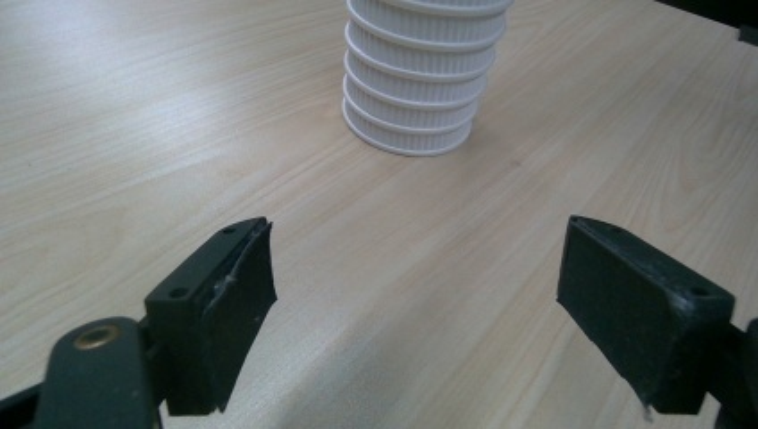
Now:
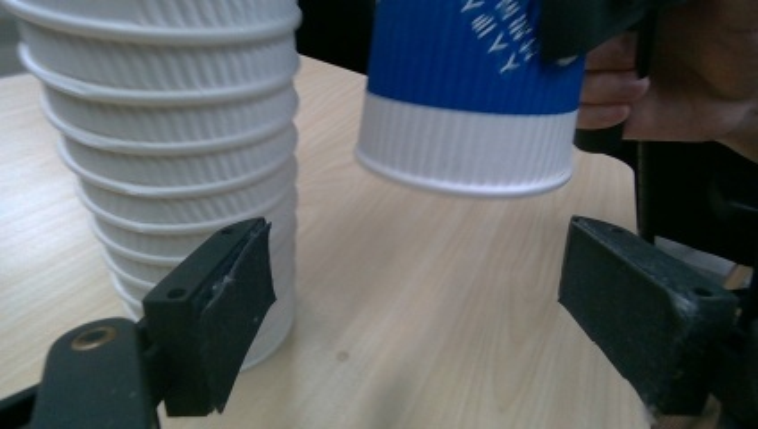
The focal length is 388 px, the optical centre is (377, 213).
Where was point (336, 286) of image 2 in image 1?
[507, 115]
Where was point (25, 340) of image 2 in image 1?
[265, 106]
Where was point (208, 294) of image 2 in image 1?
on the gripper
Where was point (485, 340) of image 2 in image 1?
[653, 179]
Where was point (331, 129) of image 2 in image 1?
out of view
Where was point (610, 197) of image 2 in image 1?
out of view
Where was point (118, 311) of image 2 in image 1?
[326, 101]
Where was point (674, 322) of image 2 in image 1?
on the gripper
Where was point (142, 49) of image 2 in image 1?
out of view
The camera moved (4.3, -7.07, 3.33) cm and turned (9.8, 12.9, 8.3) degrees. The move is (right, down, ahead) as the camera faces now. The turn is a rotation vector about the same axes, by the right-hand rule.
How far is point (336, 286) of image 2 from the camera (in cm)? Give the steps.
Match in image 1: (507, 115)
Lens distortion: small
Without the rotation = (507, 115) rotated by (-9.8, -12.9, -8.3) degrees = (403, 176)
Parallax in y = 176 − 286 = -110 px
Pixels from centre = 176 − 213 = -37 px
Depth = (focal length × move down − pixels from centre × move ahead) / parallax = (388 × (-7.07) − (-37) × 3.33) / (-110) = (-2743.16 − (-123.21)) / (-110) = -2619.95 / (-110) = 23.8 cm
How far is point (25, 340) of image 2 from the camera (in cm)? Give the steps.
Match in image 1: (265, 106)
Lens distortion: small
Without the rotation = (265, 106) rotated by (-9.8, -12.9, -8.3) degrees = (156, 193)
Parallax in y = 193 − 340 = -147 px
Pixels from centre = 193 − 213 = -20 px
Depth = (focal length × move down − pixels from centre × move ahead) / parallax = (388 × (-7.07) − (-20) × 3.33) / (-147) = (-2743.16 − (-66.6)) / (-147) = -2676.56 / (-147) = 18.2 cm
